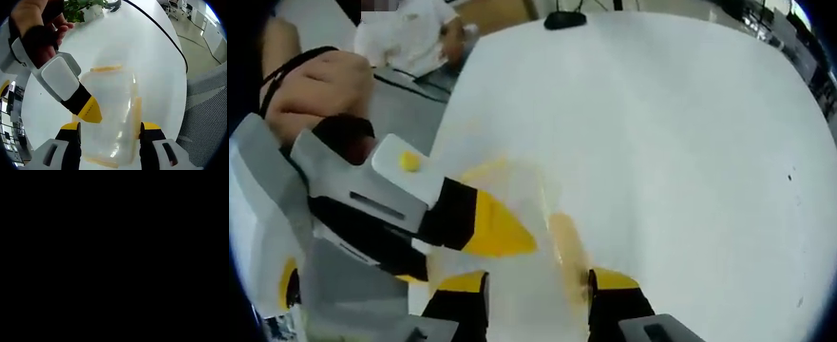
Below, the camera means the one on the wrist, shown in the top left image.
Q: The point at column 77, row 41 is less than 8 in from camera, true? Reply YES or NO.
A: NO
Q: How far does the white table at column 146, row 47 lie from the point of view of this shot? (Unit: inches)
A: Roughly 8.8 in.
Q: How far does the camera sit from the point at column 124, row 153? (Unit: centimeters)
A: It's about 14.1 cm away.
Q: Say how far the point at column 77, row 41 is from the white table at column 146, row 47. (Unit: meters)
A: approx 0.348 m
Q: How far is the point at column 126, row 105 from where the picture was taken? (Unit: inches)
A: 7.1 in.
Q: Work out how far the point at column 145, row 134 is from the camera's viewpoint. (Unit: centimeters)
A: Approximately 6.6 cm.
